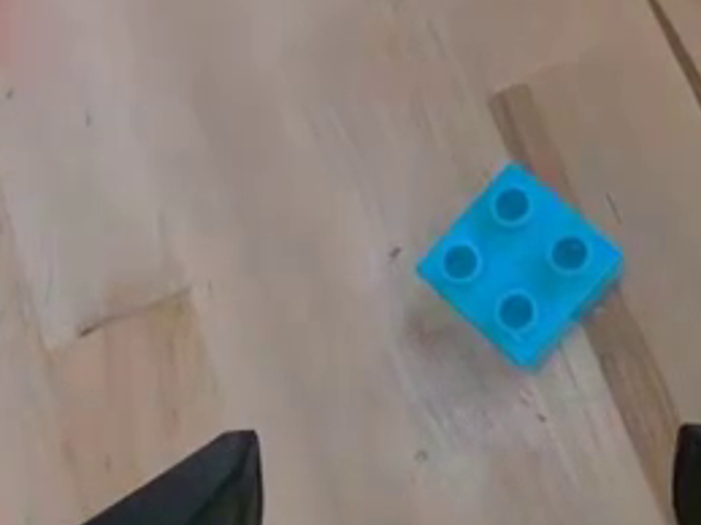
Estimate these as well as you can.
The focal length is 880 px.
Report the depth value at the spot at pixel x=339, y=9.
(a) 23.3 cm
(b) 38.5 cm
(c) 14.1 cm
(a) 23.3 cm
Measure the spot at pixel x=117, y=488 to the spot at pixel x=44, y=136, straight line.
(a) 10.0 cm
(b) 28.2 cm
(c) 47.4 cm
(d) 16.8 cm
(a) 10.0 cm
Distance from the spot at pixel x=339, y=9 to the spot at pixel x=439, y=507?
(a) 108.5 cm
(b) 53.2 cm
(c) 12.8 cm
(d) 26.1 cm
(c) 12.8 cm
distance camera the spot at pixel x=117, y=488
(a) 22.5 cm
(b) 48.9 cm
(a) 22.5 cm
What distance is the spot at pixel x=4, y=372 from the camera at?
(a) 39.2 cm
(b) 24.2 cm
(b) 24.2 cm
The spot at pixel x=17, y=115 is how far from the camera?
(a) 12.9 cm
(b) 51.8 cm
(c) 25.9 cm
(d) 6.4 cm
(c) 25.9 cm
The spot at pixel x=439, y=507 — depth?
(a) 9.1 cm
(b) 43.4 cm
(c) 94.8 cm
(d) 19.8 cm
(d) 19.8 cm
